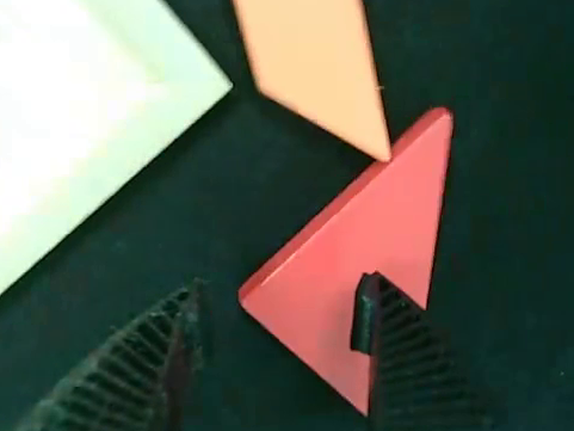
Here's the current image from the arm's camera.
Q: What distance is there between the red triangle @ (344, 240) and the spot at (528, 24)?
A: 2.7 in
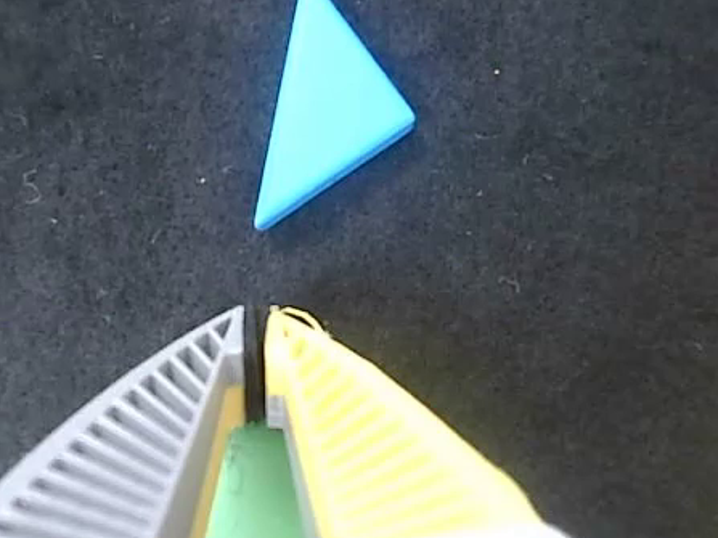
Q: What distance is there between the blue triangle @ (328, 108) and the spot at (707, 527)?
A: 3.8 in
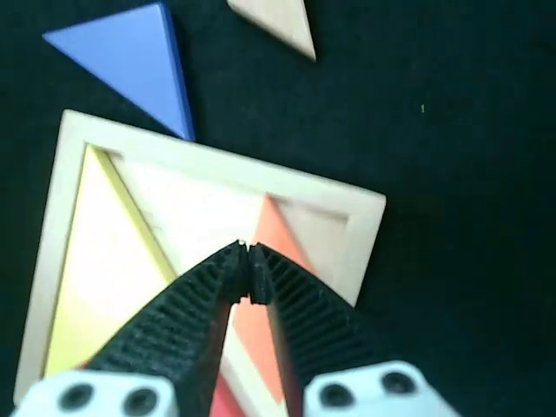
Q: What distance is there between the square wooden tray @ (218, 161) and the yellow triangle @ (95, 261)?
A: 2.5 in
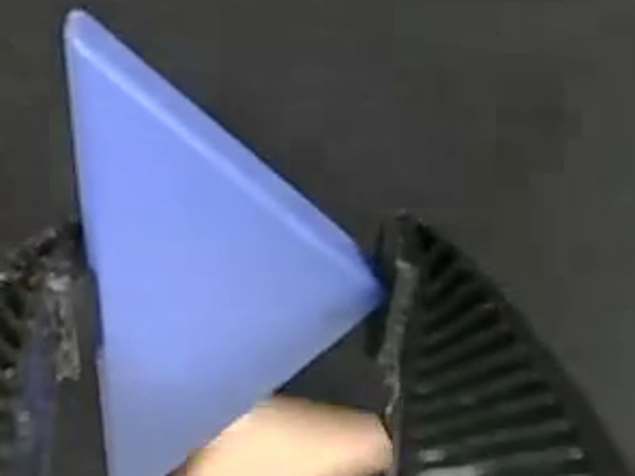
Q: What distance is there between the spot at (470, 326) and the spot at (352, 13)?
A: 2.7 in
